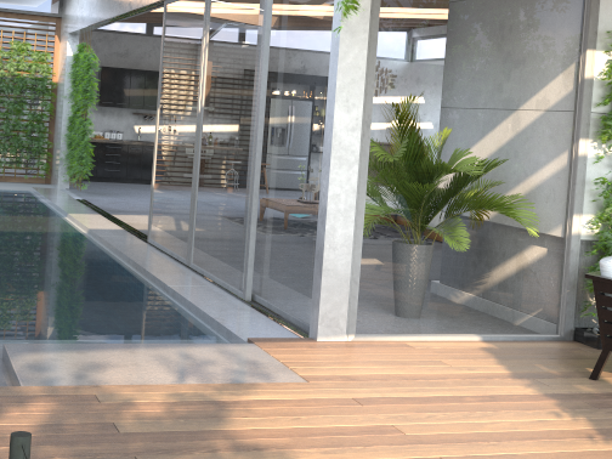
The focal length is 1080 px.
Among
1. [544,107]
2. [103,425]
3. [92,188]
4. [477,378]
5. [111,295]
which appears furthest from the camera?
[92,188]

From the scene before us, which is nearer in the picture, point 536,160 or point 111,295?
point 536,160

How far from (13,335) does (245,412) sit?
2380 millimetres

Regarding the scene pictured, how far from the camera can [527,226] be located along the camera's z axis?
25.7ft

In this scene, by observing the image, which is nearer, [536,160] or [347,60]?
[347,60]

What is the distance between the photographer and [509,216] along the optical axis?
7.77 m

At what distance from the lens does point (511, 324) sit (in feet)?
25.8

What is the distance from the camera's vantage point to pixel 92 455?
4565mm

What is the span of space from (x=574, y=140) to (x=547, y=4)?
1.01m

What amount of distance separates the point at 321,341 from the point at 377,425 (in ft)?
6.36

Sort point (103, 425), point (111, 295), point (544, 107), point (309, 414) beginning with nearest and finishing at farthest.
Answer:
point (103, 425)
point (309, 414)
point (544, 107)
point (111, 295)

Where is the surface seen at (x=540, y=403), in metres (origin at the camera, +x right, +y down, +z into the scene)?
(1.30, 0.96, 6.06)

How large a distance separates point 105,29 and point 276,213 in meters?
14.2

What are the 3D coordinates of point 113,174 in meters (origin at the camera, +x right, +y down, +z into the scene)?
(-3.83, -1.10, 21.32)

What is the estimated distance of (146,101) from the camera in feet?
70.9

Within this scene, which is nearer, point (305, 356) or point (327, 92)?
point (305, 356)

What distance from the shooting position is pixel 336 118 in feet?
23.4

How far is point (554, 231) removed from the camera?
312 inches

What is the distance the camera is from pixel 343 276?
7.30 m

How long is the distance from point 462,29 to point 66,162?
1197 centimetres

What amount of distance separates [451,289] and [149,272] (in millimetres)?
3358

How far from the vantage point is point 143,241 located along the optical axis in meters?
12.3

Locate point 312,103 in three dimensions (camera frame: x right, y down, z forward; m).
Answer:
(0.05, -0.91, 7.77)
